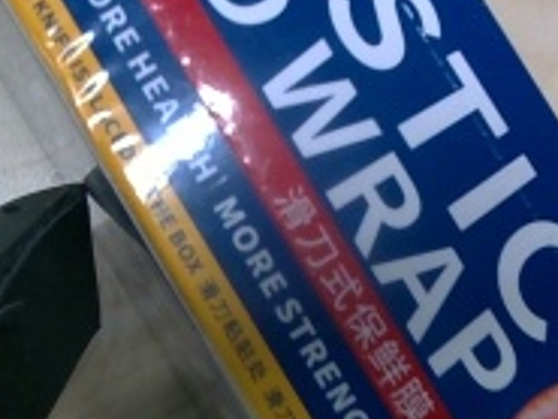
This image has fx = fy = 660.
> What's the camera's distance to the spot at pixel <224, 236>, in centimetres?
roughly 6.6 cm
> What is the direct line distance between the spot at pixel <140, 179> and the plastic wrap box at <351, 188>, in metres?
roughly 0.022 m
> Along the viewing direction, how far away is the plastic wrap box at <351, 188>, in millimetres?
roughly 69 mm
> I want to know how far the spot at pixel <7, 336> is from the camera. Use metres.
roughly 0.072 m
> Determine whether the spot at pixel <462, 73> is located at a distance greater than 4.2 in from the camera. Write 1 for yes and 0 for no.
0
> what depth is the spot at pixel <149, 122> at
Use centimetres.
roughly 6.6 cm
